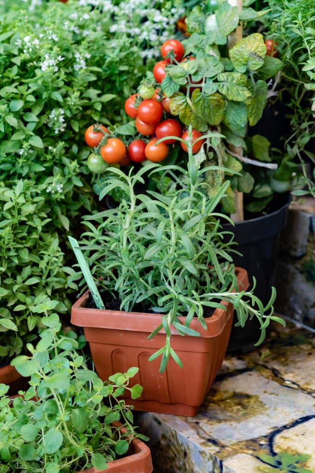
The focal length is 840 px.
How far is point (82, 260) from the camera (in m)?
0.97
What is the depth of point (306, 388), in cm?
105.8
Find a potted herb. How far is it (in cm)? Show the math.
Pixel: (163, 286)
Edge pixels: (158, 165), (170, 411)
Size in the image = sqrt((170 - 158)^2 + (411 - 165)^2) = 246 px
True size ≈ 28.3 cm
Depth = focal length * true size / size in the image = 840 * 28.3 / 246 = 96.6 cm
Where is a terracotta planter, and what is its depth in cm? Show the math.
Pixel: (136, 350)
Edge pixels: (71, 320), (220, 366)
Size in the image = sqrt((220 - 71)^2 + (366 - 320)^2) = 156 px
True size ≈ 18.1 cm
Depth = focal length * true size / size in the image = 840 * 18.1 / 156 = 97.5 cm
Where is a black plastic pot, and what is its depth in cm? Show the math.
Pixel: (257, 264)
Edge pixels: (242, 351), (283, 195)
Size in the image = sqrt((283 - 242)^2 + (351 - 195)^2) = 161 px
True size ≈ 21.5 cm
Depth = focal length * true size / size in the image = 840 * 21.5 / 161 = 112.2 cm
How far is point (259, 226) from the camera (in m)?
1.09
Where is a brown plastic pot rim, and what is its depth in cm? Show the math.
Pixel: (150, 318)
Edge pixels: (71, 320), (232, 312)
Size in the image = sqrt((232 - 71)^2 + (320 - 312)^2) = 161 px
True size ≈ 18.5 cm
Depth = focal length * true size / size in the image = 840 * 18.5 / 161 = 96.5 cm
